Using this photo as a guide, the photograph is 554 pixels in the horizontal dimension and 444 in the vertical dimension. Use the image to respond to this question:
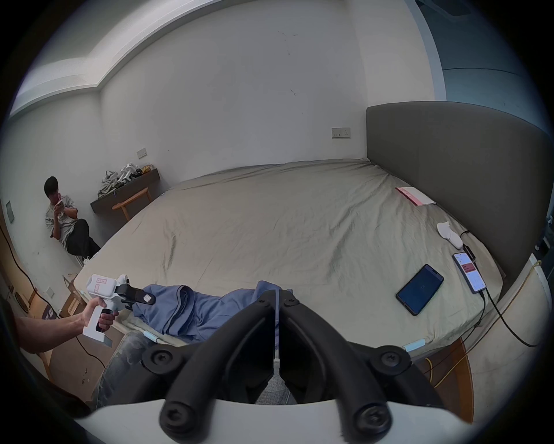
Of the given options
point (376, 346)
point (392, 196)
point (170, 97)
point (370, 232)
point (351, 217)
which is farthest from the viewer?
point (170, 97)

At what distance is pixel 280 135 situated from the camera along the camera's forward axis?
131.8cm

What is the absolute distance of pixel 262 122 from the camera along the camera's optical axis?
4.149 feet

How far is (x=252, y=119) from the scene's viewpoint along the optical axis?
1250 millimetres

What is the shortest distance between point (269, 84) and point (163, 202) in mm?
1313

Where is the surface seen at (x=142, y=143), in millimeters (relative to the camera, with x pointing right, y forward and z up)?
(-1574, 1335, 918)

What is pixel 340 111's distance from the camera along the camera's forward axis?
1154mm

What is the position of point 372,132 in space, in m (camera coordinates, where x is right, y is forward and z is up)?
(0.794, 1.086, 0.748)

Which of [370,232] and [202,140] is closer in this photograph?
[370,232]

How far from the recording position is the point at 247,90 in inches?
43.49

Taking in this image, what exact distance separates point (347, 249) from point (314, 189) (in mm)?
468

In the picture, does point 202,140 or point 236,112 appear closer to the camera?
point 236,112

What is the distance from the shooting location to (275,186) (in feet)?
3.10

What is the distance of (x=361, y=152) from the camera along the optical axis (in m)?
1.32

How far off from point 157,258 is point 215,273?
29.7 cm

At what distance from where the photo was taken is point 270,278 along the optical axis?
1.323 feet

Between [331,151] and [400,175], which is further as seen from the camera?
[331,151]

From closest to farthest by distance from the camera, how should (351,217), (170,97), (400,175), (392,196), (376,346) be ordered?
(376,346), (351,217), (392,196), (400,175), (170,97)

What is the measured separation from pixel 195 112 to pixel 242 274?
5.150 feet

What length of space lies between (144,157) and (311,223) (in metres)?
2.06

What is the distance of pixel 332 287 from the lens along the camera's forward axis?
0.35 metres

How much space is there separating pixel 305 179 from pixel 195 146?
1169 millimetres

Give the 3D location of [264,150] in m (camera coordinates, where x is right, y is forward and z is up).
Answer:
(-0.117, 1.400, 0.650)
